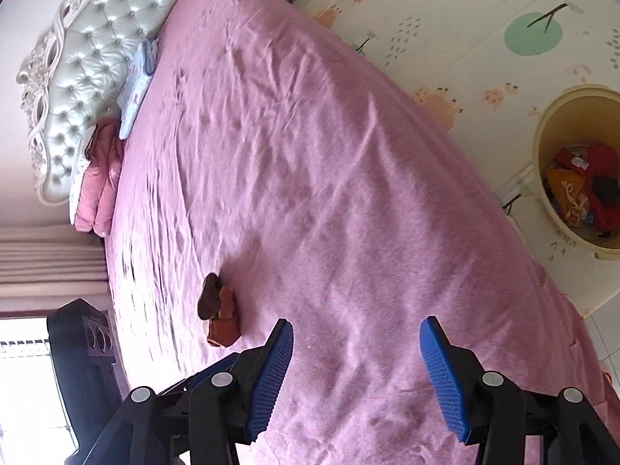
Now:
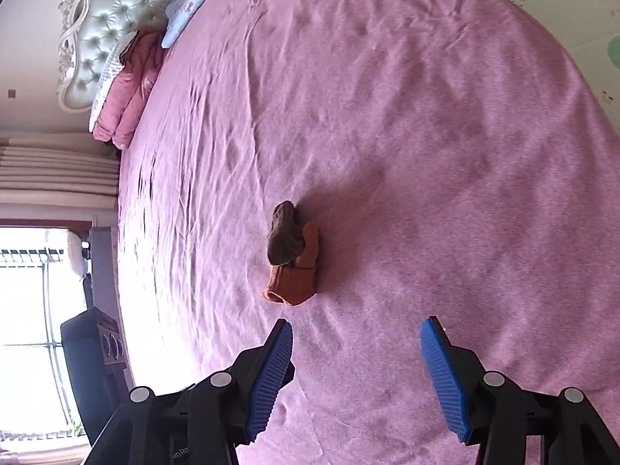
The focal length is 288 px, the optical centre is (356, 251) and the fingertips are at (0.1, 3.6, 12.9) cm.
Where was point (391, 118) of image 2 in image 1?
[256, 199]
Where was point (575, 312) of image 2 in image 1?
[393, 318]
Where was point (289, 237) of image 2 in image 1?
[209, 299]
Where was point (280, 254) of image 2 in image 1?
[205, 312]
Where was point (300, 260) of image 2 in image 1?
[220, 314]
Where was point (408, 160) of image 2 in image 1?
[269, 228]
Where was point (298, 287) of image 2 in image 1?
[226, 333]
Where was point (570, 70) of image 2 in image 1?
[371, 110]
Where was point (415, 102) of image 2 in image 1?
[268, 182]
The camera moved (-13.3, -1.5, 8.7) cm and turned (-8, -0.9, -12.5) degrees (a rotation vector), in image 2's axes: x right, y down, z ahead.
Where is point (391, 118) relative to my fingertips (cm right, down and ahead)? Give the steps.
Same point in image 1: (256, 199)
Lens distortion: too large to triangulate
Estimated depth ≈ 25.2 cm
Right of the camera ≈ 3.3 cm
Down from the camera ≈ -12.6 cm
Offset = (right, down, depth) − fingertips = (3.3, -12.6, 25.2) − (0.1, 3.6, 12.9) = (3.2, -16.2, 12.3) cm
Between the fingers? no
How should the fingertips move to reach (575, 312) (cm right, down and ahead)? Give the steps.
Same point in image 1: (393, 318)
Lens distortion: too large to triangulate
Estimated depth ≈ 16.1 cm
Right of the camera ≈ 15.9 cm
Down from the camera ≈ 4.5 cm
Offset = (right, down, depth) − fingertips = (15.9, 4.5, 16.1) − (0.1, 3.6, 12.9) = (15.8, 0.9, 3.2) cm
Between the fingers? no
